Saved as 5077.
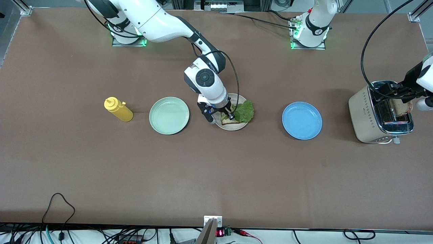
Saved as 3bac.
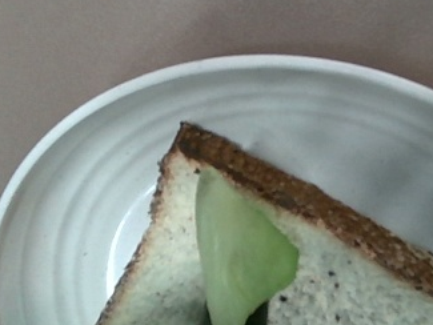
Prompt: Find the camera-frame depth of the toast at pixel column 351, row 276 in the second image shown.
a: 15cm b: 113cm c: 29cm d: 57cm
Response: a: 15cm

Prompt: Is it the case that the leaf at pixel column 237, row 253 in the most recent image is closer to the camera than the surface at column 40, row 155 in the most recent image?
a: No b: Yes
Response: b: Yes

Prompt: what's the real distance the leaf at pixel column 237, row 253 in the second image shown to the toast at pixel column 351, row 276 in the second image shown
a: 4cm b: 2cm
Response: a: 4cm

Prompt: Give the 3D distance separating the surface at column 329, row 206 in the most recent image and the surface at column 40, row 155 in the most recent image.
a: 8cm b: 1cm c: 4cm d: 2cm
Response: a: 8cm

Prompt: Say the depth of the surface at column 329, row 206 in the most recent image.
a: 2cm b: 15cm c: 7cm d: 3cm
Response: b: 15cm

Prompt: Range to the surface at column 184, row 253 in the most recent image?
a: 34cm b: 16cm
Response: b: 16cm

